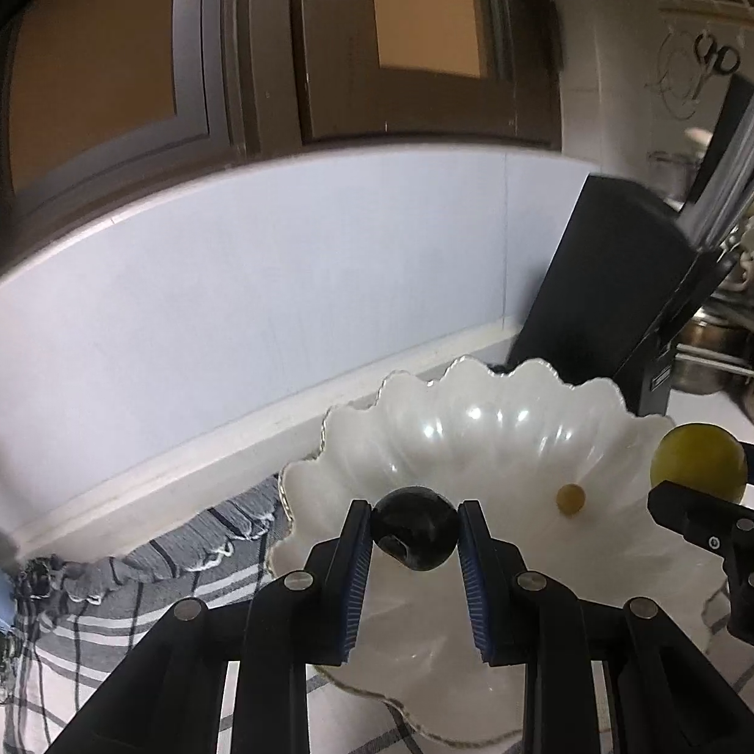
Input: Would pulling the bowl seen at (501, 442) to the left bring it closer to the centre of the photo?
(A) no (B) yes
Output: B
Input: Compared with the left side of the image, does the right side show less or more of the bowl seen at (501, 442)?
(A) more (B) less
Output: A
